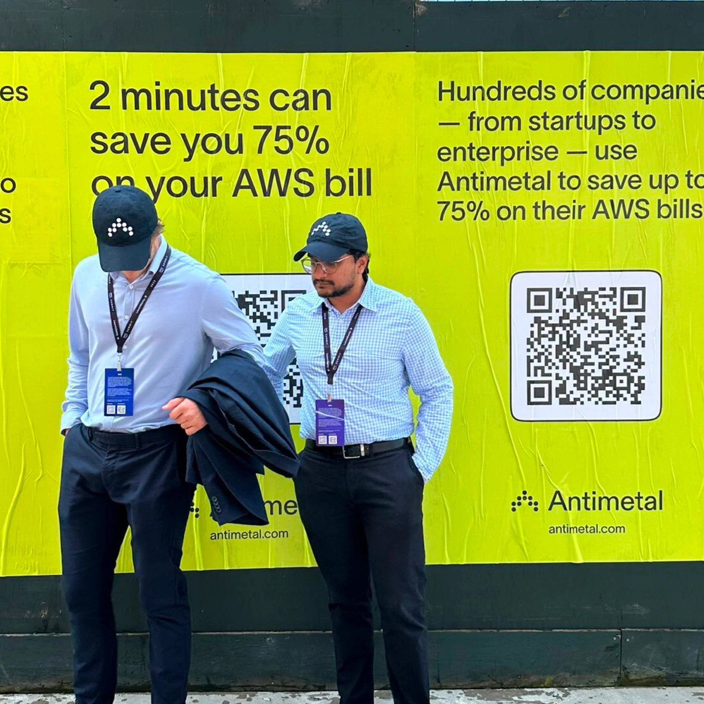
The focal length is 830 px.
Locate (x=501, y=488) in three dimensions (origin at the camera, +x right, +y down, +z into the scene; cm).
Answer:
(66, 60, 374)

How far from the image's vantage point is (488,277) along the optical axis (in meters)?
3.65

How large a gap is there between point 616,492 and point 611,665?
2.52 feet

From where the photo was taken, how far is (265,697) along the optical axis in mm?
3690

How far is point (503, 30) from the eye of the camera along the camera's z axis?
11.6 ft

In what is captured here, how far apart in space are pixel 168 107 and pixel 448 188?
1263mm

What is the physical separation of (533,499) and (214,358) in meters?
1.55

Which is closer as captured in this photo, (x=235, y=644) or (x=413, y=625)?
(x=413, y=625)

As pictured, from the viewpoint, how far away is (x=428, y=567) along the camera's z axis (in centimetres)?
375

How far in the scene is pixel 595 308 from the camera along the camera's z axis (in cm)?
370

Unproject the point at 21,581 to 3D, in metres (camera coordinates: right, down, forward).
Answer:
(-1.45, 1.00, 3.69)

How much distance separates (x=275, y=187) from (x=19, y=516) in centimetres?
183

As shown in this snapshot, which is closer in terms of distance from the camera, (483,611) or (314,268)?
(314,268)

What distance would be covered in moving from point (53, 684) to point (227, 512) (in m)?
1.48

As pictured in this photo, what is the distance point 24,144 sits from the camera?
350cm

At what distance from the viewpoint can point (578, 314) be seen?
371 centimetres

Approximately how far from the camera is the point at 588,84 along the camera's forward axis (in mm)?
3586

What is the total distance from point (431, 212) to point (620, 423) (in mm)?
1265

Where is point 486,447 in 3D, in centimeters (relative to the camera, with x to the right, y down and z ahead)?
(59, 42, 371)

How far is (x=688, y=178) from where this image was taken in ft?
12.0

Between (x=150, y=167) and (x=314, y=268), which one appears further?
(x=150, y=167)
